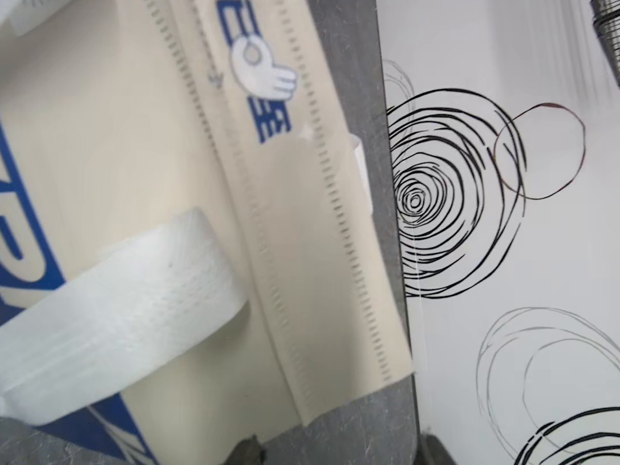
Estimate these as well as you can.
Looking at the bag at 133,180 and the spot at 498,441, the one further back is the spot at 498,441.
The range from the camera to the spot at 568,110 is 0.48 meters.
The spot at 27,135 appears at a camera distance of 0.11 meters.
From the lens, the spot at 549,207 is about 0.48 meters away.
Looking through the camera, the spot at 240,322 is about 0.11 meters away.
From the look of it, the spot at 60,223 is 0.11 meters from the camera.
